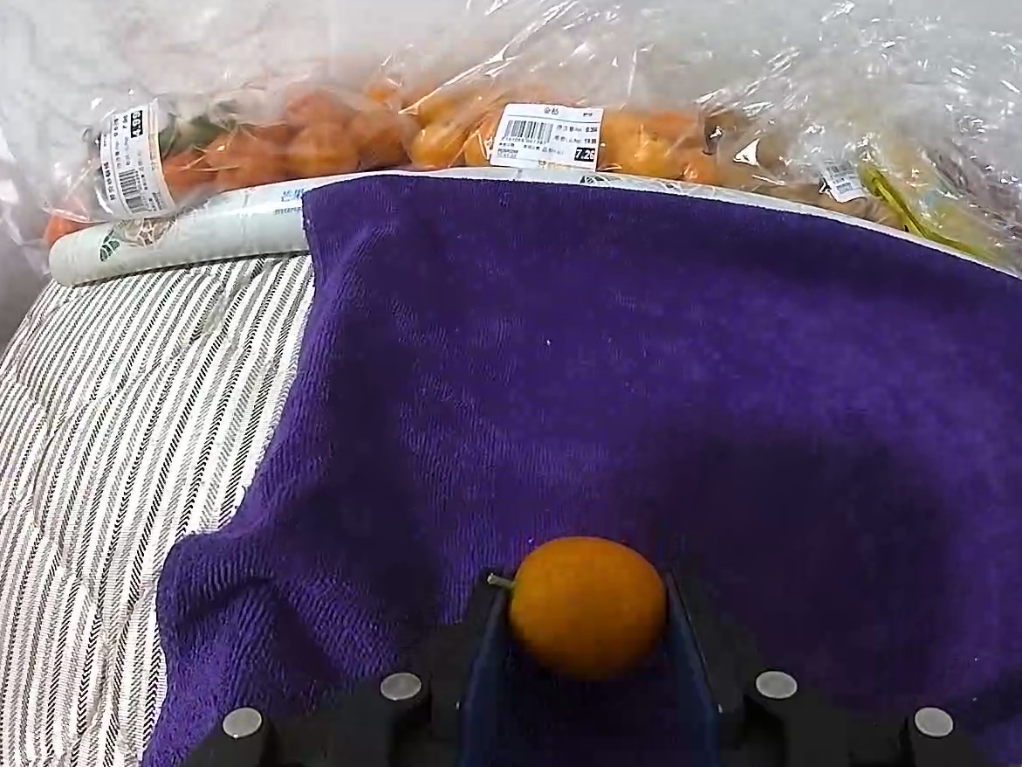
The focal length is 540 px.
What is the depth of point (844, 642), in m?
0.129
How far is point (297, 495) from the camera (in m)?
0.099
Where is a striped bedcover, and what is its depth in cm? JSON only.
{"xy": [131, 407], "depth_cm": 15.2}
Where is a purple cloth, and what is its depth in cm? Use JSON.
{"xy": [863, 427], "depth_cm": 17.6}
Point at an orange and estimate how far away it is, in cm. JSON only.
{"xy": [586, 608], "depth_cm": 9.9}
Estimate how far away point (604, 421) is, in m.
0.163
